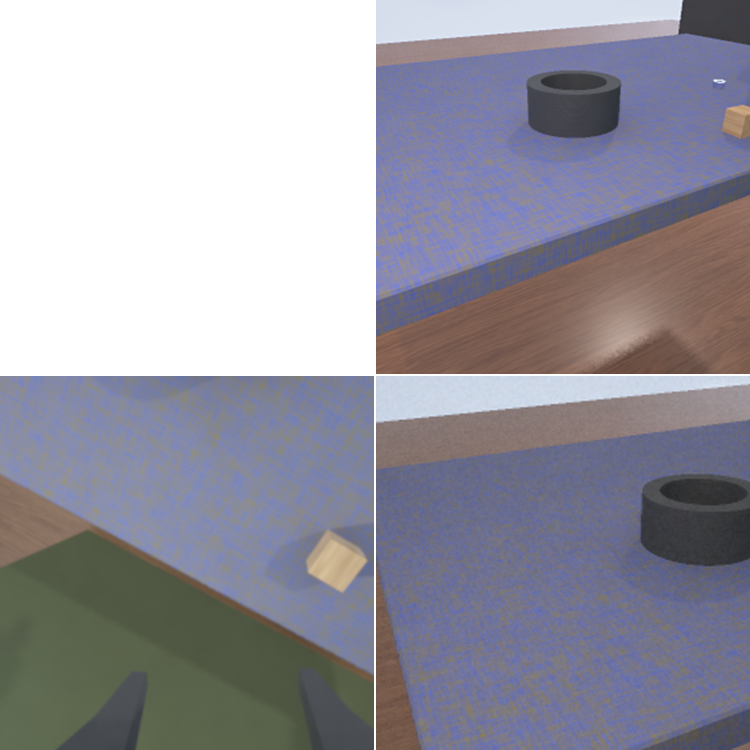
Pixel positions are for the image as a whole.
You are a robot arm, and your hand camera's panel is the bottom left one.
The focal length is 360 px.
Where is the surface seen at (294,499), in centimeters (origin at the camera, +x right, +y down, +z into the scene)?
(7.3, -4.3, 23.8)

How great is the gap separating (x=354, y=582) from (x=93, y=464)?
0.682 ft

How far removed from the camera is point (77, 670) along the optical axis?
0.572m

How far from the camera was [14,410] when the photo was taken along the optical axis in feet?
0.899

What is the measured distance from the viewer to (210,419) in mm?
237

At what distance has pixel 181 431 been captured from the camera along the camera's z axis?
0.245 m

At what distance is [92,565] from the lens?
847mm

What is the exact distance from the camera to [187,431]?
0.800ft

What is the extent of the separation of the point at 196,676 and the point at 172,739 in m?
0.148

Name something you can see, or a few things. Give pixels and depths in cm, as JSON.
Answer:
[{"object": "cube", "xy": [335, 560], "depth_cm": 21.8}]

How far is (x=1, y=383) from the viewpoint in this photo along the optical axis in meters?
0.270

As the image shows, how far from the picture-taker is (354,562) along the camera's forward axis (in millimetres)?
214

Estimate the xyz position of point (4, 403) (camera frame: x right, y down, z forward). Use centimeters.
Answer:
(-13.0, -11.6, 27.4)
